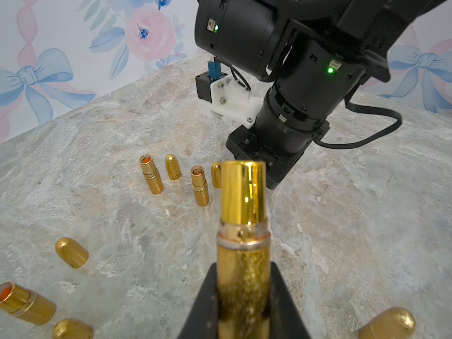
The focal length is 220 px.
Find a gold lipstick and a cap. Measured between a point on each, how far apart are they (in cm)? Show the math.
Gold lipstick: at (243, 266), depth ≈ 6.9 cm
Cap: at (243, 174), depth ≈ 7.2 cm
Gap in the image plane ≈ 2.6 cm
Depth gap = 7.2 − 6.9 = 0.3 cm
Distance = √(gap in the image plane² + depth gap²) = √(2.6² + 0.3²) = 2.6 cm
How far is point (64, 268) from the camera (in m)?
0.25
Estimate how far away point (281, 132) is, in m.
0.20
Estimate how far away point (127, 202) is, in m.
0.31
